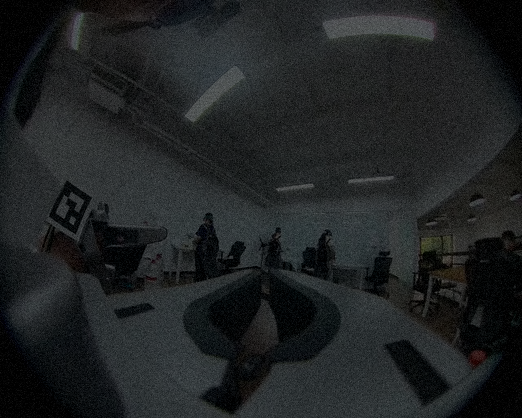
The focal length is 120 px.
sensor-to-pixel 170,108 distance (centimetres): 173
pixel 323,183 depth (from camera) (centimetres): 422
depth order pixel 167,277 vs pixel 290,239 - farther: pixel 290,239
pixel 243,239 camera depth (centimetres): 427
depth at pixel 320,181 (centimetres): 429
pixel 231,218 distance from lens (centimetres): 389
